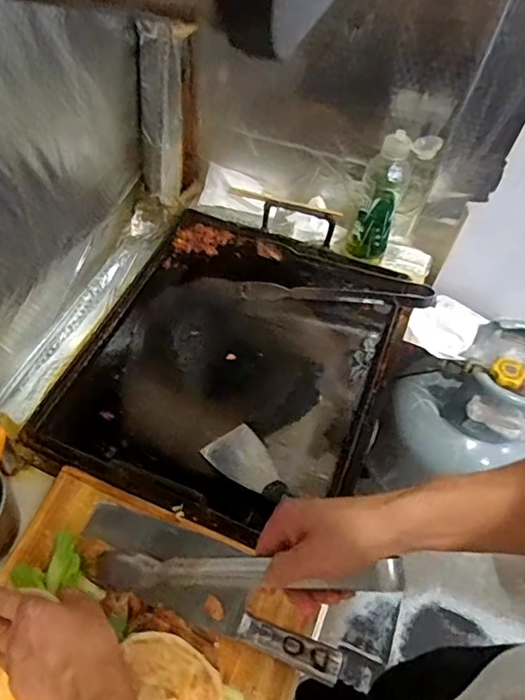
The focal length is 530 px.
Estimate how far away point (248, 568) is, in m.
0.471
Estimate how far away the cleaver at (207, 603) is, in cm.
59.0
